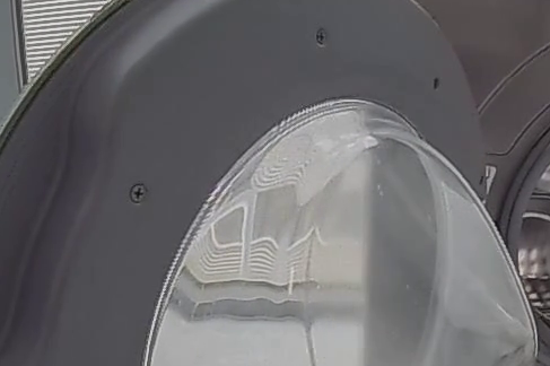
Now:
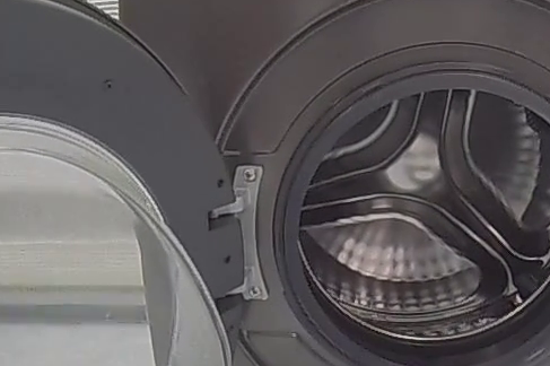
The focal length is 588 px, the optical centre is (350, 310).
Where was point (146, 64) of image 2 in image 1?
[455, 65]
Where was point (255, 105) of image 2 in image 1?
[496, 109]
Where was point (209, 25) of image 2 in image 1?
[463, 31]
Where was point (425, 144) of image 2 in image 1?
out of view
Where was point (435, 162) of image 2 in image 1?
out of view
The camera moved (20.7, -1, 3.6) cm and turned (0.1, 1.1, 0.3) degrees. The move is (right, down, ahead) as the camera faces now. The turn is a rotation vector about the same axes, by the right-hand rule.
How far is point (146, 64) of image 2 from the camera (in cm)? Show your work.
Match in image 1: (455, 65)
Lens distortion: too large to triangulate
Depth ≈ 37.4 cm
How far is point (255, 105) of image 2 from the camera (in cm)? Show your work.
Match in image 1: (496, 109)
Lens distortion: too large to triangulate
Depth ≈ 49.2 cm
